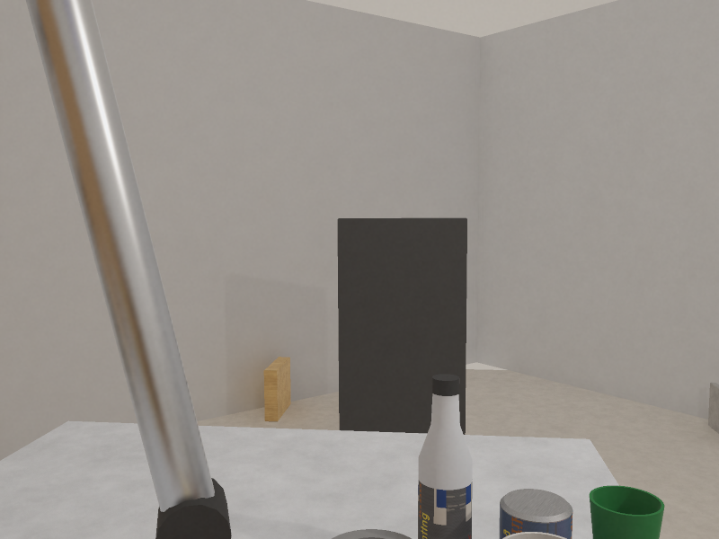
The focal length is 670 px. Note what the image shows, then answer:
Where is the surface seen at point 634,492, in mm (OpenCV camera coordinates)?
(306, 248, 743)

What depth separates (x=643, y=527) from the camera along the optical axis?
682 millimetres

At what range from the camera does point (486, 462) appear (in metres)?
1.098

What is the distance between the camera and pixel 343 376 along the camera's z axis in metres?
2.733

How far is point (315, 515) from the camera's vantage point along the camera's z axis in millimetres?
914

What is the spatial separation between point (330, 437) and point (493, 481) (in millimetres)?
325

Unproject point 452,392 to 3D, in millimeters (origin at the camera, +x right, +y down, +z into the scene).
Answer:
(101, 133, 727)

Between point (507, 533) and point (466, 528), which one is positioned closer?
point (507, 533)

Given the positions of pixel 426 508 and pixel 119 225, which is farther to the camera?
pixel 426 508

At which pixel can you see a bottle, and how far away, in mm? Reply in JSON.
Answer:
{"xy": [445, 468], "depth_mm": 719}

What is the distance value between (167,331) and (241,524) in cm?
41.9

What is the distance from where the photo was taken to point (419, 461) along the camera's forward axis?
0.744 metres

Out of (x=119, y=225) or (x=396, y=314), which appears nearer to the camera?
(x=119, y=225)

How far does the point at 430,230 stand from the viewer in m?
2.634

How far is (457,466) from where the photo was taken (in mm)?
721

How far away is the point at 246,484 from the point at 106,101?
2.161 ft

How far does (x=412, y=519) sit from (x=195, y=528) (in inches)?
15.68

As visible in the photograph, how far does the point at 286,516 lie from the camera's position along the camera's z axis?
90.9cm
